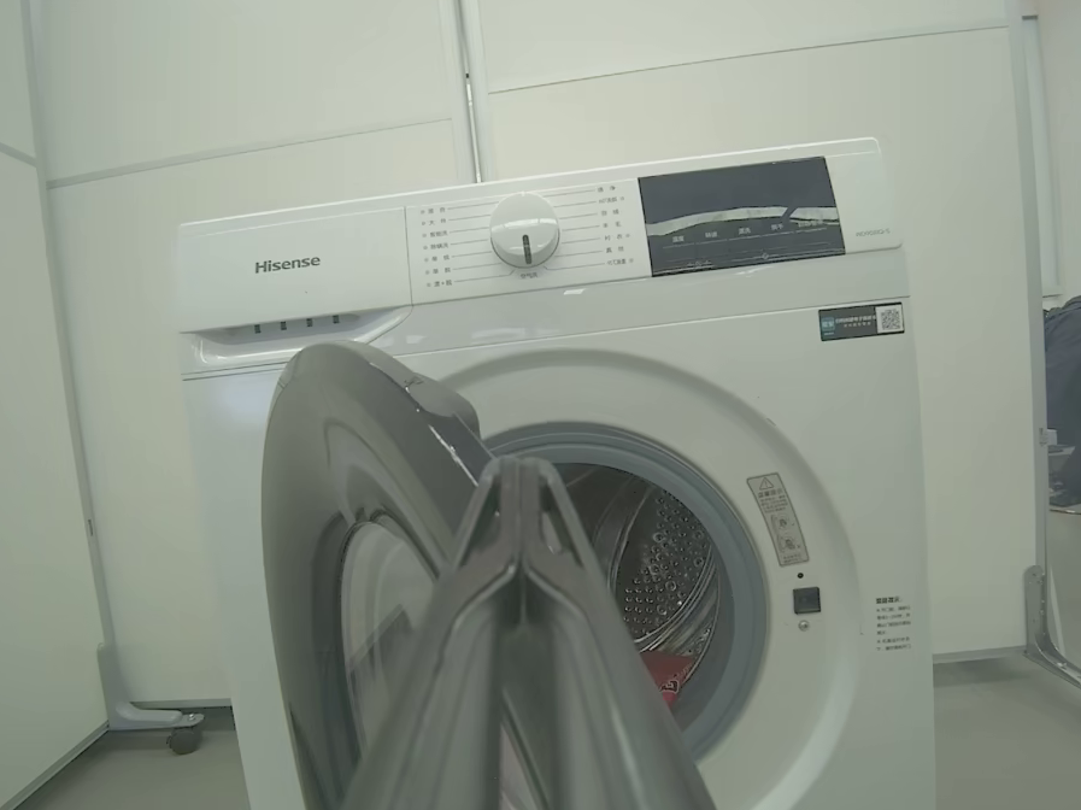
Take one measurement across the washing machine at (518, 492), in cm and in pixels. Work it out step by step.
True span ≈ 57.3 cm
Opposite edges: (200, 505), (922, 476)
Span in pixels = sqrt((922 - 200)^2 + (505 - 476)^2) = 723 px
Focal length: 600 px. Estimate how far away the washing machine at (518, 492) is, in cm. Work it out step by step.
Distance from the camera = focal length * true span / span in pixels = 600 * 57.3 / 723 = 47.6 cm
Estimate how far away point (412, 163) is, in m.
1.087
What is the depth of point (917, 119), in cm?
97.2
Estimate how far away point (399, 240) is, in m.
0.477
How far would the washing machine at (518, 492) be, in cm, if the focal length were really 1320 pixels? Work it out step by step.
Distance from the camera = focal length * true span / span in pixels = 1320 * 57.3 / 723 = 104.6 cm
